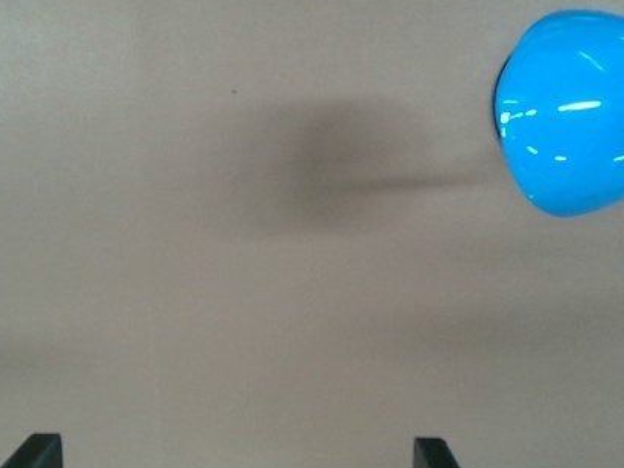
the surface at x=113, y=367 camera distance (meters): 0.59
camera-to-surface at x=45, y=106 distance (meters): 0.54
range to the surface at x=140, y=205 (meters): 0.56
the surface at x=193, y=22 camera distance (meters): 0.53
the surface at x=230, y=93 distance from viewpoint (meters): 0.55
